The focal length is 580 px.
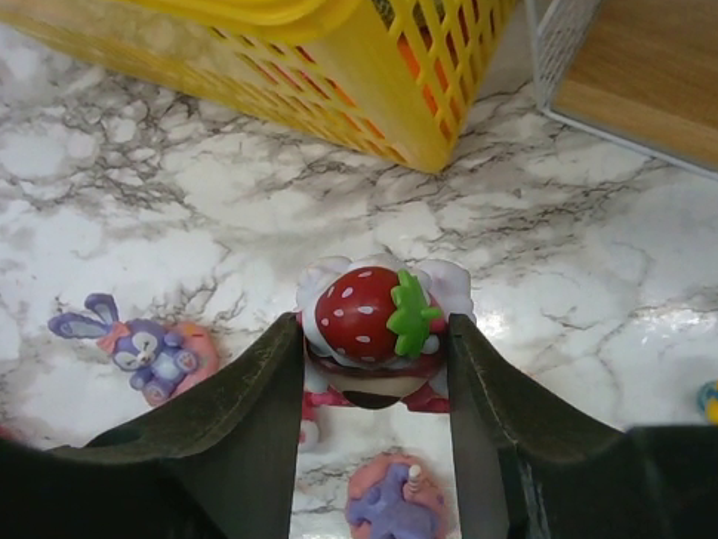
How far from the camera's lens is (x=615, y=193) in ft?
1.11

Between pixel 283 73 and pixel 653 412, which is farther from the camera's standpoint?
pixel 653 412

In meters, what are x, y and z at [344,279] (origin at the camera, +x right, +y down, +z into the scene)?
(-0.003, 0.002, 0.126)

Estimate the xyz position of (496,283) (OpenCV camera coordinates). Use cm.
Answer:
(8.5, 0.9, 35.5)

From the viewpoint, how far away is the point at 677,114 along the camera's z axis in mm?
323

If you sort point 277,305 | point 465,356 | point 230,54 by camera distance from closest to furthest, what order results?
point 465,356, point 230,54, point 277,305

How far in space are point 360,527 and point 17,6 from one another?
376 mm

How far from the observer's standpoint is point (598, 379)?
323 mm

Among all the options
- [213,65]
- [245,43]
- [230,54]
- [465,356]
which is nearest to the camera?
[465,356]

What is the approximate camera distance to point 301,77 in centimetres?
26.1

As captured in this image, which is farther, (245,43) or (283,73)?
(283,73)

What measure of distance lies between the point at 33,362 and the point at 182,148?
20.5 cm

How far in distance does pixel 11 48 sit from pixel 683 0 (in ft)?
1.89

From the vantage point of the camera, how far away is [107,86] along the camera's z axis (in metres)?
0.51

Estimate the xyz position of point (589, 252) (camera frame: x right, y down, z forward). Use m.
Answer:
(0.138, -0.010, 0.339)

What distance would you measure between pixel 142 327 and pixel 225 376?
12.04 inches

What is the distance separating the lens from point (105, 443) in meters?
0.08

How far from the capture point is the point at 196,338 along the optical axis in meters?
0.40

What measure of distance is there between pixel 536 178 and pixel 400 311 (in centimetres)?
27.1

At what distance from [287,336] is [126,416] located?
35.2 cm

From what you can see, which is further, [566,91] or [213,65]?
[566,91]

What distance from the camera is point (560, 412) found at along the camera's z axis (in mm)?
83

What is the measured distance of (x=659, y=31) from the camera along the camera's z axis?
13.24 inches
